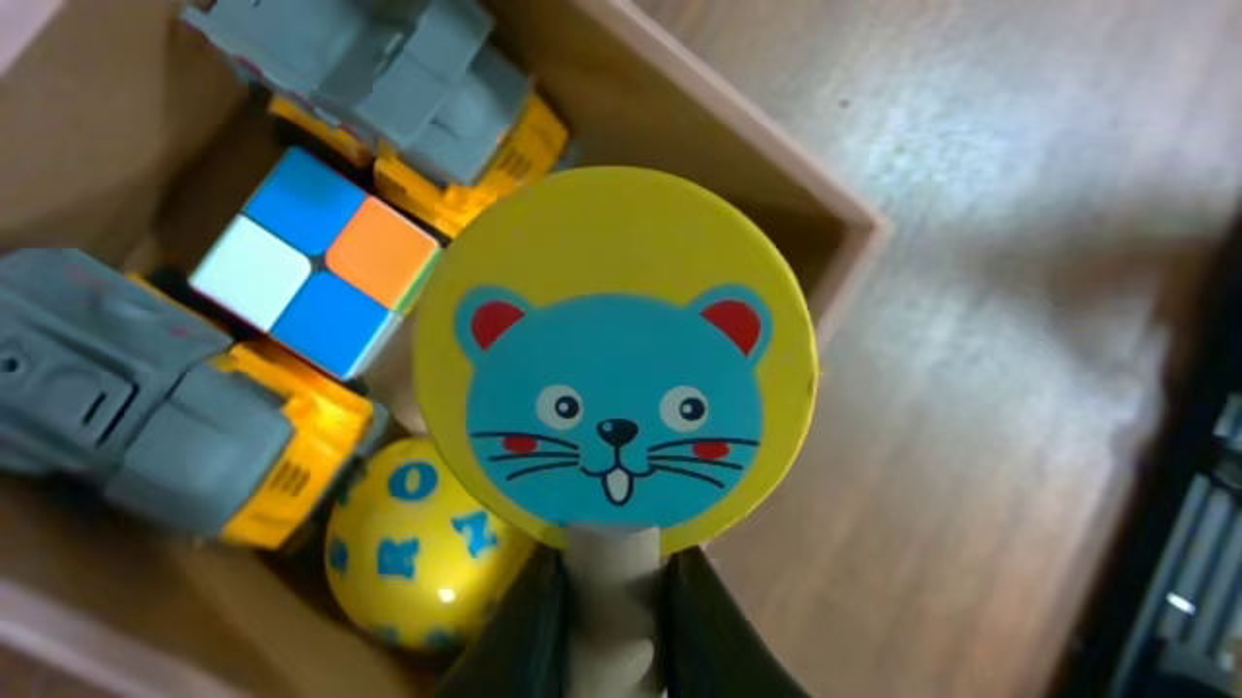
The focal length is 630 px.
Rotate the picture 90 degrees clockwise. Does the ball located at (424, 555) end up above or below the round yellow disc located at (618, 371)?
above
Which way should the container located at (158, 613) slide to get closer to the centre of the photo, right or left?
right
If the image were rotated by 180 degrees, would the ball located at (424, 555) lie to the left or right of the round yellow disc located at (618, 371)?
right
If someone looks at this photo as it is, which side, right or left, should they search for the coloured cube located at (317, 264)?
left
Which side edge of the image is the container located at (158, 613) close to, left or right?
left
